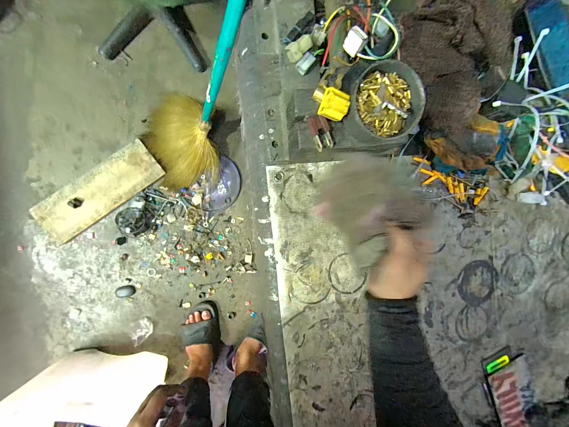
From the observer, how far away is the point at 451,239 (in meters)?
0.426

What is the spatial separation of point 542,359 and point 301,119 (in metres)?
0.667

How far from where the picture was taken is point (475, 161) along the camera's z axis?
1.273 feet

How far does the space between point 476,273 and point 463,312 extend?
75mm

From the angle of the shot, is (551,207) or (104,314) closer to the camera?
(551,207)

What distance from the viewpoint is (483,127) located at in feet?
1.309

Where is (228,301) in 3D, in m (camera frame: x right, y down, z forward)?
(-0.214, 0.338, 0.920)

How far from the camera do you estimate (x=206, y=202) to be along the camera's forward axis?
88.0 centimetres

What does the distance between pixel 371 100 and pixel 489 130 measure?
0.276 metres

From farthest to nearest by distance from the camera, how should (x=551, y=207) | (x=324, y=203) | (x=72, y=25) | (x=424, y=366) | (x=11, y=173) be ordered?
(x=11, y=173)
(x=72, y=25)
(x=551, y=207)
(x=324, y=203)
(x=424, y=366)

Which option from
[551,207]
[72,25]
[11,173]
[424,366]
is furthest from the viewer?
[11,173]

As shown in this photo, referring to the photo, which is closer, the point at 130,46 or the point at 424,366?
the point at 424,366

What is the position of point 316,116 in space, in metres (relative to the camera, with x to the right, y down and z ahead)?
(0.036, -0.110, 0.271)

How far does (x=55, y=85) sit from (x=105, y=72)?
16.1 centimetres

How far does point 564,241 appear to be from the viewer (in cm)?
46.2

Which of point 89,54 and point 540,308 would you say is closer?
point 540,308

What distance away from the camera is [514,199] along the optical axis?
43.5 centimetres

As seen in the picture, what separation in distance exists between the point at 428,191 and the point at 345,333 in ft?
0.913

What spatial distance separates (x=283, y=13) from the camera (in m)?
0.333

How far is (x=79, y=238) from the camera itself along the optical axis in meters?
0.829

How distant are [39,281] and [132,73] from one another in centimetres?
79.1

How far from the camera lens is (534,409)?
45.5cm

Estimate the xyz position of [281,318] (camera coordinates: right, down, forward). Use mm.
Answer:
(-5, 171, 390)
